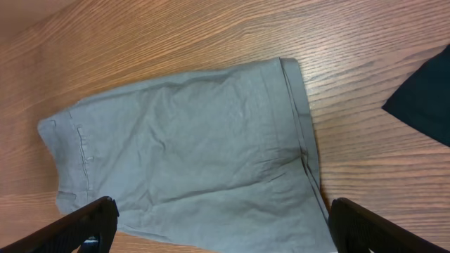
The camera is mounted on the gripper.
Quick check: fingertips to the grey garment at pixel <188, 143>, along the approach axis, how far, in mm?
258 millimeters.
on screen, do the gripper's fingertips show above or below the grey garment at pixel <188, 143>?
Below.
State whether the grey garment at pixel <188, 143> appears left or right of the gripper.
Left.
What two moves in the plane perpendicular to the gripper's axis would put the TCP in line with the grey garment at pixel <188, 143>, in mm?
59 millimeters to the left, 112 millimeters down.
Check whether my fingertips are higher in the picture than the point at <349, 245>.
Yes.
